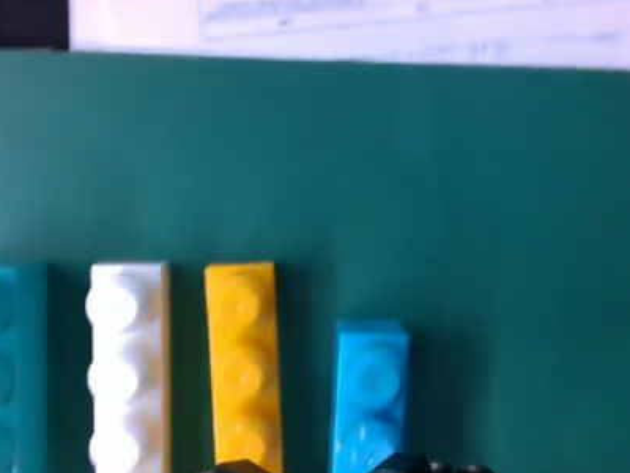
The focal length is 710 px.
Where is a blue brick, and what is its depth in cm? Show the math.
Location: (372, 342)
Edges: (332, 399), (403, 404)
Apparent span = √((403 − 332)² + (404 − 399)²) = 71 px
Physical span ≈ 3.2 cm
Depth = focal length × physical span / apparent span = 710 × 3.2 / 71 = 32.0 cm
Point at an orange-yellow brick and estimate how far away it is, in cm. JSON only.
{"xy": [238, 283], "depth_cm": 31.7}
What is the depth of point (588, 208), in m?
0.357
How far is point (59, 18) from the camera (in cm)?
33.0
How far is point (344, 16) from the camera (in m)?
0.338
